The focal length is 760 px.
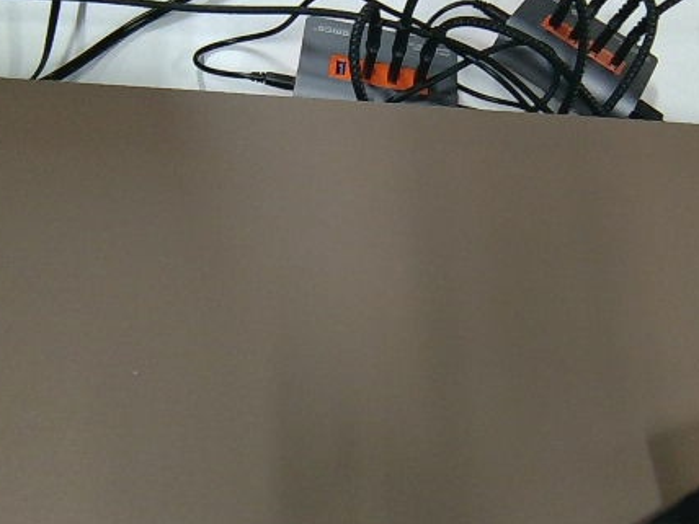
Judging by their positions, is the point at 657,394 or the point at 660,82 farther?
the point at 660,82

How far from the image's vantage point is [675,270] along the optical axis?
0.335m

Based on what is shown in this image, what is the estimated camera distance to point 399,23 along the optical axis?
0.381 metres

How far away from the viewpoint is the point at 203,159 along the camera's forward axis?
32.0 centimetres

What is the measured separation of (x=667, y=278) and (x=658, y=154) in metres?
0.062

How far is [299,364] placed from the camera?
29.5cm

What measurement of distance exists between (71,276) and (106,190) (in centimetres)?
3.9

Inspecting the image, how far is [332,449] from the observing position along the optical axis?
0.931ft

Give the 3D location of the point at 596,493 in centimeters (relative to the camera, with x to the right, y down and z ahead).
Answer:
(9.6, 9.0, 29.2)

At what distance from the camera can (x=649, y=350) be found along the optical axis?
0.319 metres

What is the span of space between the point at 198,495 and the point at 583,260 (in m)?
0.187

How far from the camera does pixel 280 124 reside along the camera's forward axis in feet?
1.085

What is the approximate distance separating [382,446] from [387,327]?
0.156 feet

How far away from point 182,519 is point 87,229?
0.118m

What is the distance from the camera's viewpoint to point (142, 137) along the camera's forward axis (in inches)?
12.56

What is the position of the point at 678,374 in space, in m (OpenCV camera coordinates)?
(0.139, 0.048, 0.317)

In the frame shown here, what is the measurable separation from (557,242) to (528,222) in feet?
0.050

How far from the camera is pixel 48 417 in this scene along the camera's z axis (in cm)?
27.4

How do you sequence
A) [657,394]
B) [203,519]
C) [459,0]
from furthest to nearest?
1. [459,0]
2. [657,394]
3. [203,519]

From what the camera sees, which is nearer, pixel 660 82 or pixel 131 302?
pixel 131 302

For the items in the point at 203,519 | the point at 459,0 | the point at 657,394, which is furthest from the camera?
the point at 459,0

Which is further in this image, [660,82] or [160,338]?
[660,82]

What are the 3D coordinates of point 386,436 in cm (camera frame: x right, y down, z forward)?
(1.4, 6.7, 28.9)
